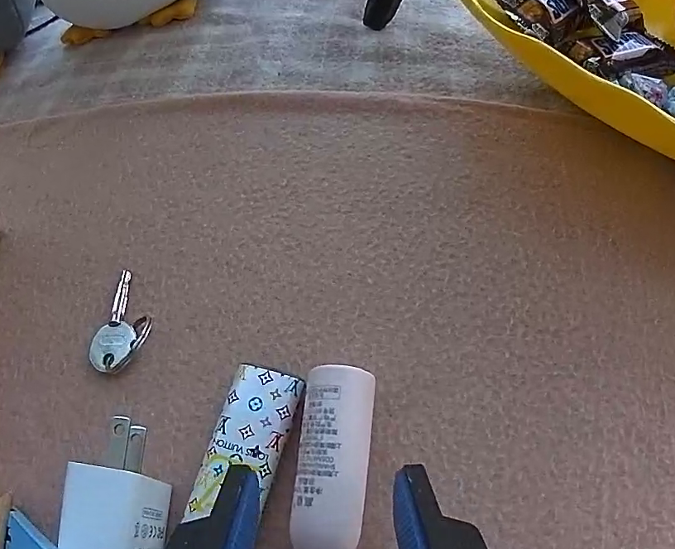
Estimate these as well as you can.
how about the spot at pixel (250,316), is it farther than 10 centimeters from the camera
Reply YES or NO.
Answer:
YES
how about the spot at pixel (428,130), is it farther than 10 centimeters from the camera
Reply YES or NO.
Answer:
YES
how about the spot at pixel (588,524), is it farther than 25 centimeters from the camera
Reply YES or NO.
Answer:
NO
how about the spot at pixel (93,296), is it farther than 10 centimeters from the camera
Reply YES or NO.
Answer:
YES
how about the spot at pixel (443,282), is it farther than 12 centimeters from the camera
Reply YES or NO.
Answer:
YES
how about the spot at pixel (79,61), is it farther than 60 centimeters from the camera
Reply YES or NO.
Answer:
NO
